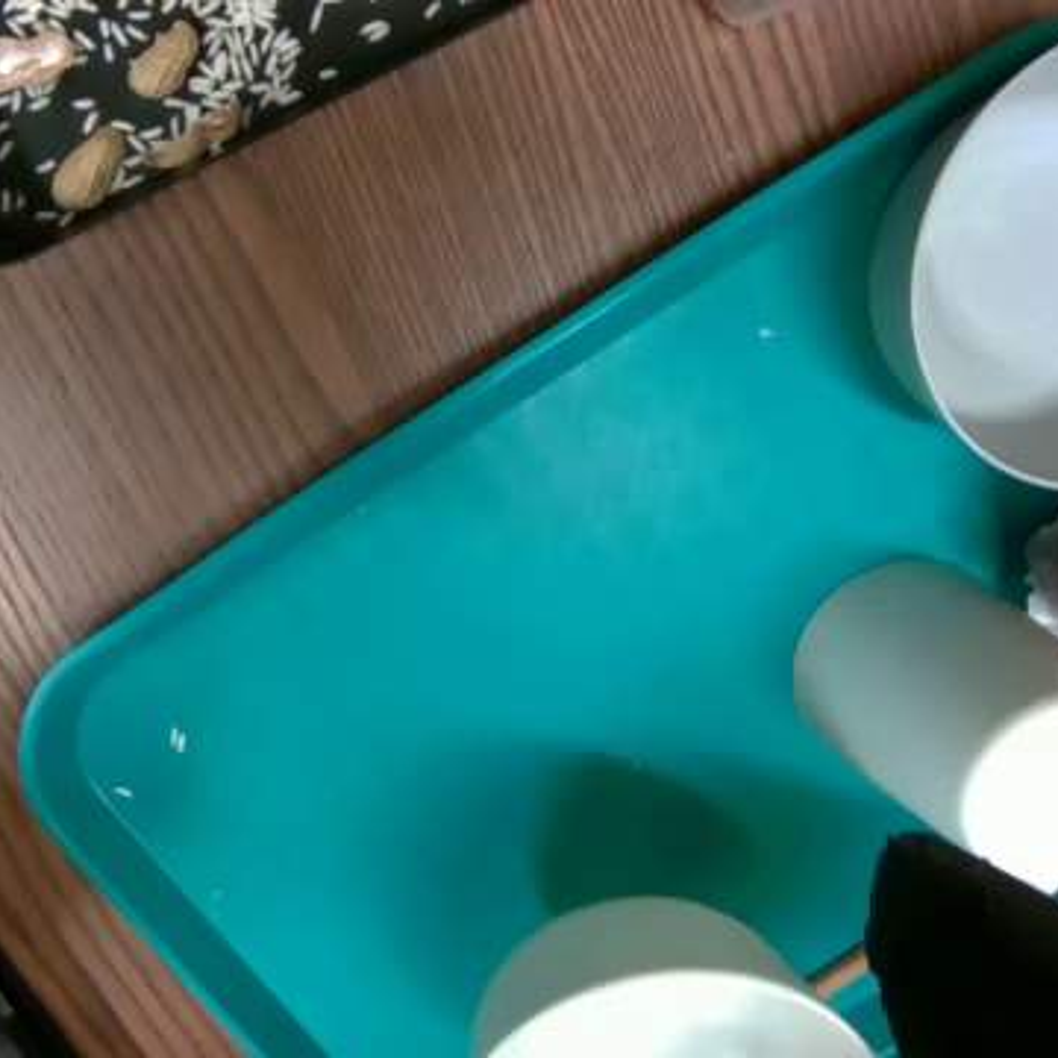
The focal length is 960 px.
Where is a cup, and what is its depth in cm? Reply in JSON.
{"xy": [962, 706], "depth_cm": 25.3}
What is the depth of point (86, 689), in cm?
30.8
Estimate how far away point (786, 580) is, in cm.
31.6
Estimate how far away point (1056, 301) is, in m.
0.291
